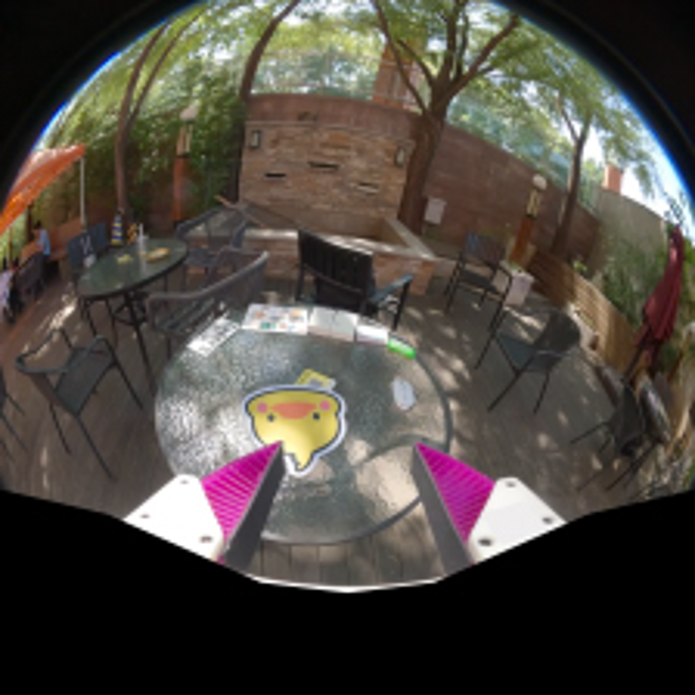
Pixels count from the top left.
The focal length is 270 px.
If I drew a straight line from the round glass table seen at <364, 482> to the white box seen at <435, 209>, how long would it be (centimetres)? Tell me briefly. It's about 480.4 cm.
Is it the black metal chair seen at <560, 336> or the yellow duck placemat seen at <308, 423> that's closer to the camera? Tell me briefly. The yellow duck placemat is closer to the camera.
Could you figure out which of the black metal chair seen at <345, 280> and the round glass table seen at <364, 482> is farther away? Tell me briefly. The black metal chair, by depth.
